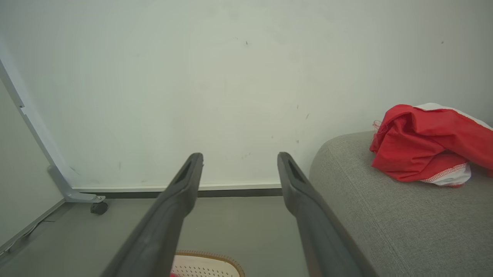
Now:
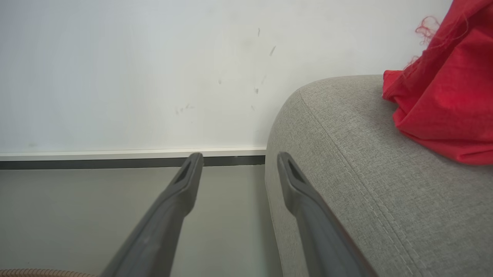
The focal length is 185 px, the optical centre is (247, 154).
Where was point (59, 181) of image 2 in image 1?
hidden
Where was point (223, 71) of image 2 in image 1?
[275, 131]
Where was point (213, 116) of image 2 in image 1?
[268, 159]
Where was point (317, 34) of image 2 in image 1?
[337, 104]
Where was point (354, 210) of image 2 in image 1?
[354, 205]
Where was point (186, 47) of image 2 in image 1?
[252, 119]
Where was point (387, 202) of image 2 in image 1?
[366, 199]
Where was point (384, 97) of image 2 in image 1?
[370, 150]
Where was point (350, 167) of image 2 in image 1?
[352, 186]
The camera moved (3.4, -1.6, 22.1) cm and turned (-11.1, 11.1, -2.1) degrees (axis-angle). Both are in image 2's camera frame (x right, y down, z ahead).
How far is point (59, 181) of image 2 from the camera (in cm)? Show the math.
Match in image 1: hidden, so can't triangulate
Depth by eye ≈ 54.0 cm
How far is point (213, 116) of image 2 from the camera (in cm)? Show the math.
Match in image 1: (268, 159)
Lens distortion: small
With the camera's turn undone = (268, 159) rotated by (11.1, -11.1, 2.1) degrees = (232, 123)
Disparity in x = 232 - 213 = 19 px
Pixels from centre = 232 - 247 = -15 px
Depth = (focal length × move right - pixels from centre × move ahead) / disparity = (185 × 3.4 - (-15) × 22.1) / 19 = (629 - (-331.5)) / 19 = 960.5 / 19 = 50.6 cm
